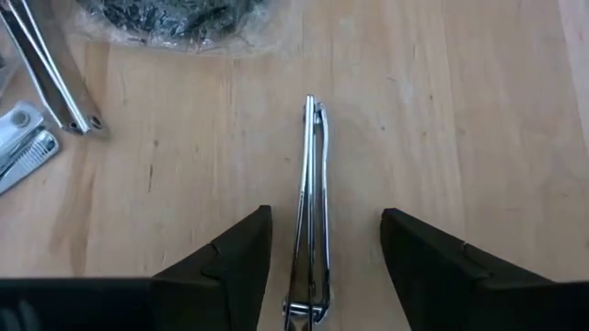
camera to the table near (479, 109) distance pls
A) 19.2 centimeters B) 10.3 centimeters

B

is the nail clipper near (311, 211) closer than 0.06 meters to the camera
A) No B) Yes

A

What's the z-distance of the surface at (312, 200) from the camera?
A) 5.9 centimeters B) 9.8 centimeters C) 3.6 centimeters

B

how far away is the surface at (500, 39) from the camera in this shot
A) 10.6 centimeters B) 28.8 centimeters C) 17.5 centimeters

A

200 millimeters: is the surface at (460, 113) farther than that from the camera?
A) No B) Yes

A

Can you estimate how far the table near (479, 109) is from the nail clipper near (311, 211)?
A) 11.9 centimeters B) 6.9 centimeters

B

